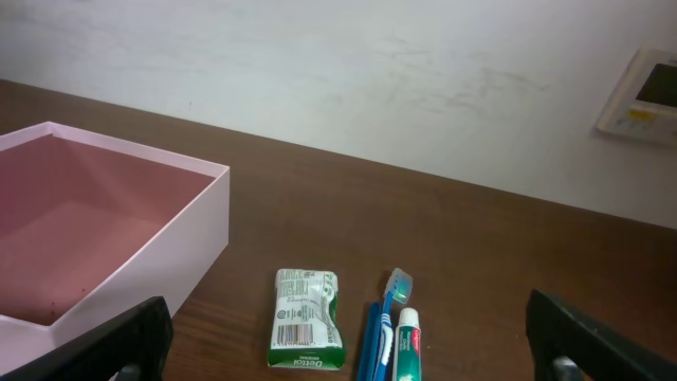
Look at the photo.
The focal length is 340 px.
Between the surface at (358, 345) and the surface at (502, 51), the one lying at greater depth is the surface at (502, 51).
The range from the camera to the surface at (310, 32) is 545 mm.
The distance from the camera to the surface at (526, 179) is 611 mm.
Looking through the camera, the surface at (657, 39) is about 488 mm away.
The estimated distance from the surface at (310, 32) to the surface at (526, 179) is 451 mm.
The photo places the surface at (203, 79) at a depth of 606 mm.
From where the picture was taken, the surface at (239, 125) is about 638 mm away.
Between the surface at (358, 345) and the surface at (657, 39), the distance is 595 mm.
